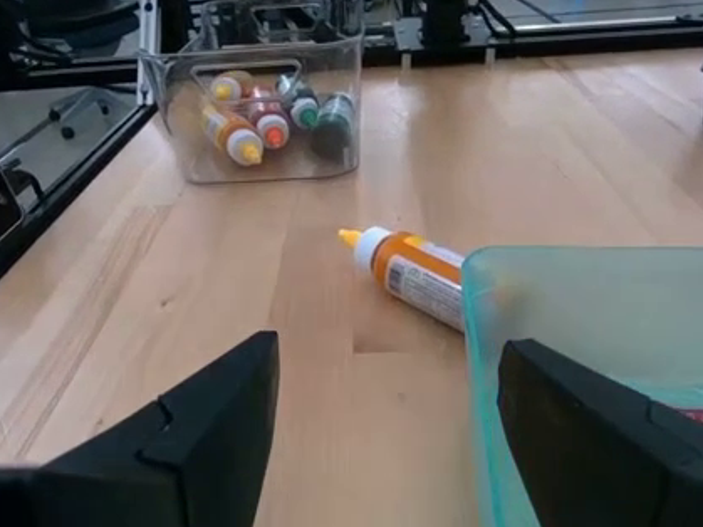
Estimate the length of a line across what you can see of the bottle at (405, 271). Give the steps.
Real size ~ 3.5 cm
Edges: (392, 295), (423, 239)
Apparent size = sqrt((423 - 392)**2 + (295 - 239)**2) = 64 px
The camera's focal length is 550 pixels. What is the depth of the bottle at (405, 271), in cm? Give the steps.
Depth = focal length * real size / apparent size = 550 * 3.5 / 64 = 30.1 cm
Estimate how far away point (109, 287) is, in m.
0.34
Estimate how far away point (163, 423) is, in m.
0.07
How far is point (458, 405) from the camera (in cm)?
24.1
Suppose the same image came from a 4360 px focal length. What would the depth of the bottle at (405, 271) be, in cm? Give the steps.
Depth = focal length * real size / apparent size = 4360 * 3.5 / 64 = 238.4 cm
